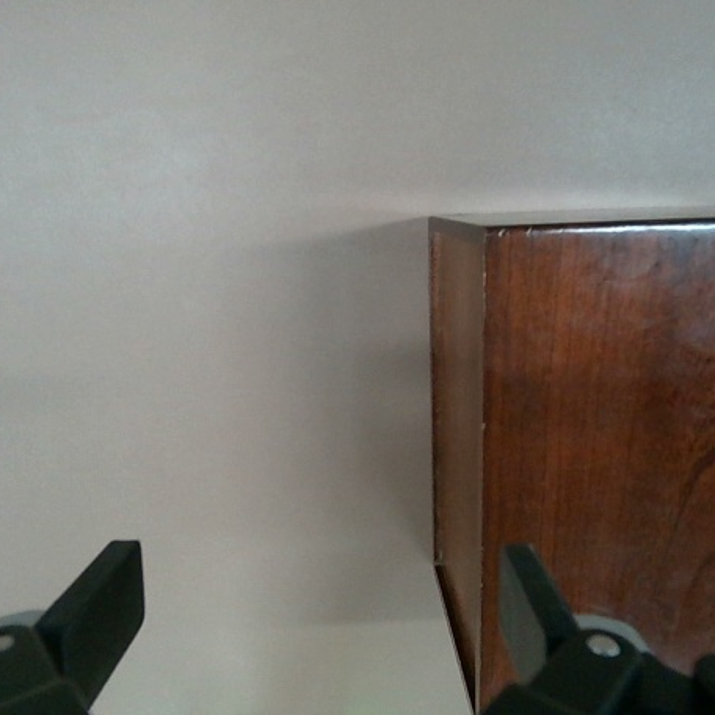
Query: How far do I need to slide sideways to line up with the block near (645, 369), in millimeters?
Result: Estimate: 175 millimeters right.
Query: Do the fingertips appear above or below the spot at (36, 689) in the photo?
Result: The fingertips appear above the spot at (36, 689) in the photo.
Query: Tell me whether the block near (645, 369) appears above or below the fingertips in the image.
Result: The block near (645, 369) appears above the fingertips in the image.
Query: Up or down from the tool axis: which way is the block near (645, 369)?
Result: The gripper should go up.
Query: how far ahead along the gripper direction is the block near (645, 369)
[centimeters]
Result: It's 18.8 centimeters.
